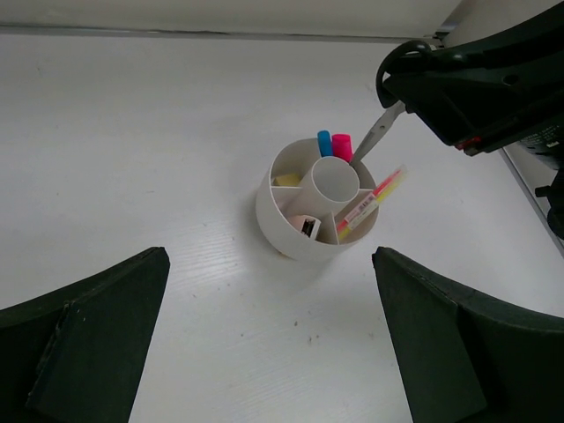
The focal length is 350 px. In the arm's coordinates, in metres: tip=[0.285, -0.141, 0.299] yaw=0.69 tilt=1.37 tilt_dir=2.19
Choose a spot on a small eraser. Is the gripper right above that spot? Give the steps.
Small eraser: pixel (306, 226)
Going straight down, the gripper lands at: (201, 340)
Error right in the picture ≈ 0.099 m
Error up in the picture ≈ 0.119 m
Picture right, in the arm's axes = (cos(yaw), sin(yaw)) = (cos(0.69), sin(0.69)) = (0.771, 0.637)
Picture up, in the arm's axes = (-sin(yaw), cos(yaw)) = (-0.637, 0.771)
Move = error right × picture right + error up × picture up = 0.099 × (0.771, 0.637) + 0.119 × (-0.637, 0.771) = (0.001, 0.155) m
Target = tip + move = (0.285, -0.141) + (0.001, 0.155) = (0.286, 0.014) m
Length of the move = √(0.001² + 0.155²) = 0.155 m
Lined up (within 0.02 m)? 0.155 ≥ 0.02, so no
